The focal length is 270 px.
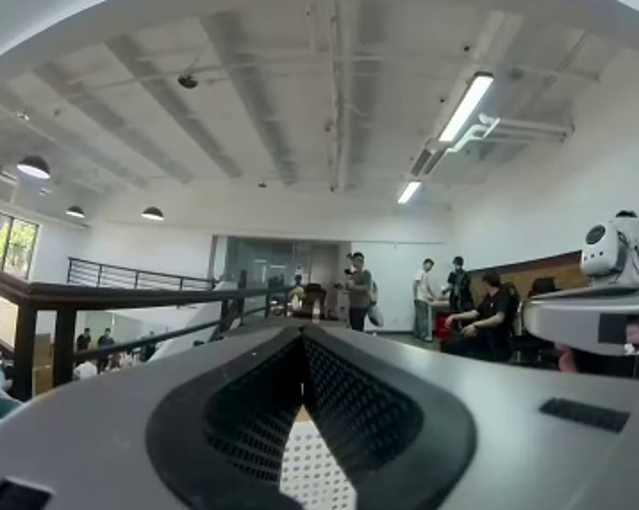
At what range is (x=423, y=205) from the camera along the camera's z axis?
238.06 inches

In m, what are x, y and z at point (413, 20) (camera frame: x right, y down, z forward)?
(0.969, -2.189, 1.897)

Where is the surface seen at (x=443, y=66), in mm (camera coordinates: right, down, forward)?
(1474, -2059, 2435)

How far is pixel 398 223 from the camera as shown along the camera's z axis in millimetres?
6045

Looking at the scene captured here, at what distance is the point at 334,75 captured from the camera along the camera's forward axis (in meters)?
2.569

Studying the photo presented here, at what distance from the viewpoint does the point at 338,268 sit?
6193mm

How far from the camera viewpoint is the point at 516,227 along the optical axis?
3.932 metres

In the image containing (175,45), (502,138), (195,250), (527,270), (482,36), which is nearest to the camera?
(482,36)

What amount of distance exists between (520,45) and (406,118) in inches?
73.41

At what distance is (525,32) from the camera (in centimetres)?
169.8

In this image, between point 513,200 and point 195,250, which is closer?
point 513,200

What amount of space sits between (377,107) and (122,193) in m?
6.441

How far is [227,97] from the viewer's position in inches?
133.71

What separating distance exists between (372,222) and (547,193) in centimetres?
352.1

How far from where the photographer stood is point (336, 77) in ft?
8.591

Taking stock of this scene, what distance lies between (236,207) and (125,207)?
9.738ft

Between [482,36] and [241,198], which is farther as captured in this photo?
[241,198]

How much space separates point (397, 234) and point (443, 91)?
3.524m

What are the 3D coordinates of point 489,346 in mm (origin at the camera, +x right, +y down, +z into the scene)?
(1815, 1045, 2688)

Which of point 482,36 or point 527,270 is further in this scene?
point 527,270

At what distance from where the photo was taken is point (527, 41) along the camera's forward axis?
179.3 cm

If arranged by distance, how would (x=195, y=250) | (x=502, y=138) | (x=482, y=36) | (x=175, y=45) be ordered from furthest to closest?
(x=195, y=250)
(x=502, y=138)
(x=175, y=45)
(x=482, y=36)

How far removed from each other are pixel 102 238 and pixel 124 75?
4.593m
